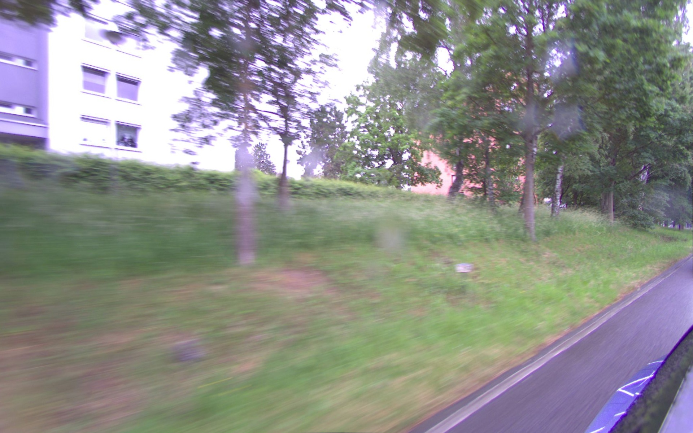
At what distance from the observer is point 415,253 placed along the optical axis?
25.8ft

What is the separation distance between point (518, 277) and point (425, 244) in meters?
2.20

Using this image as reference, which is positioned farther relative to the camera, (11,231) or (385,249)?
(385,249)

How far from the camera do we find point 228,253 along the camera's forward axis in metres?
5.30

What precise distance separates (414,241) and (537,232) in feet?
20.7

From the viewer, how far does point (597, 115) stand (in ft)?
37.8

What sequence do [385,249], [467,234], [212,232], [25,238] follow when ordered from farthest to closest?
[467,234], [385,249], [212,232], [25,238]

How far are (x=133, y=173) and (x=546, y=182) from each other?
2454 cm

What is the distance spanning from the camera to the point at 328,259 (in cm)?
647

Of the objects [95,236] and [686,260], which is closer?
[95,236]

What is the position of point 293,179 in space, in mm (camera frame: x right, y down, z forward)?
(-2514, -1664, 18752)

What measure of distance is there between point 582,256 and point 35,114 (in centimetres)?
2779

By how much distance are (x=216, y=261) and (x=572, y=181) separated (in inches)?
1005

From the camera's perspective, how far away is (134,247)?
4637mm

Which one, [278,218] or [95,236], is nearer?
[95,236]

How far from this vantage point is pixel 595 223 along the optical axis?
1767 centimetres

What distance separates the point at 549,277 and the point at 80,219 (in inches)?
377

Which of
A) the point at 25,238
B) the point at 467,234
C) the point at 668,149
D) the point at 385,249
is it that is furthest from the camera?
the point at 668,149

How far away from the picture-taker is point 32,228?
5.05 metres

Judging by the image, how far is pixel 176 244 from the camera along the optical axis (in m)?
4.99

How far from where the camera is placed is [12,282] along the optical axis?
154 inches

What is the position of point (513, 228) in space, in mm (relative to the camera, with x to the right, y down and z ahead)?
(5449, 481, 11368)

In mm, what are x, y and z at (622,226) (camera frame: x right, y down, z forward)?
(17233, 854, 21968)
